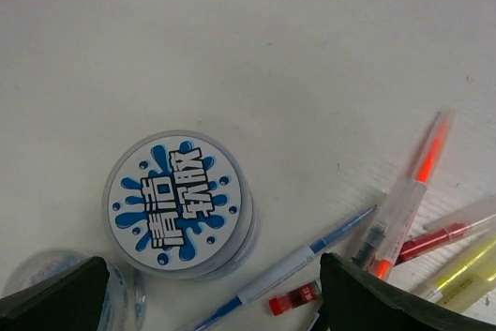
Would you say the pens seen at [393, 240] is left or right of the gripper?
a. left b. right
b
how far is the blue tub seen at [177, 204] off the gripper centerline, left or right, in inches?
left 0.6in
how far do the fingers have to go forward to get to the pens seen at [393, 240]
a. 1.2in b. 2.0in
a
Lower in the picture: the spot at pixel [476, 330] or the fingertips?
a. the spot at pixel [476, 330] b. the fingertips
a
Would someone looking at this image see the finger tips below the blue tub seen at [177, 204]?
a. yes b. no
a
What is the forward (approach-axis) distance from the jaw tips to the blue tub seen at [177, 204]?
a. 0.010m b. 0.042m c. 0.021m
c
